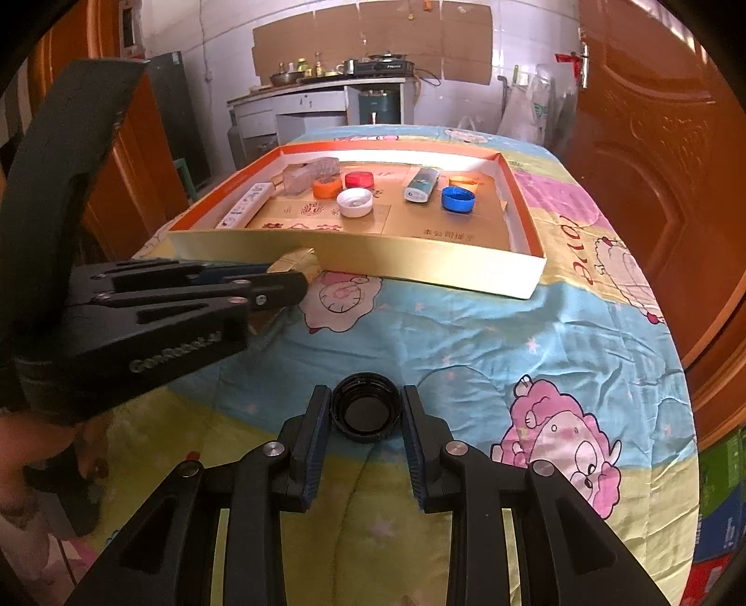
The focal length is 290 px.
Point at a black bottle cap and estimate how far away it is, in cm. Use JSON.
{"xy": [366, 402], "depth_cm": 12.7}
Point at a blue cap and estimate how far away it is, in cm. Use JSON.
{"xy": [454, 198], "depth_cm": 24.3}
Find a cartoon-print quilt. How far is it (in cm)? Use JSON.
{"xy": [571, 375], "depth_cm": 12.9}
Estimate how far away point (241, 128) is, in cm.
156.3
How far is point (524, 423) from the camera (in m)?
0.116
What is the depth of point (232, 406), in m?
0.134
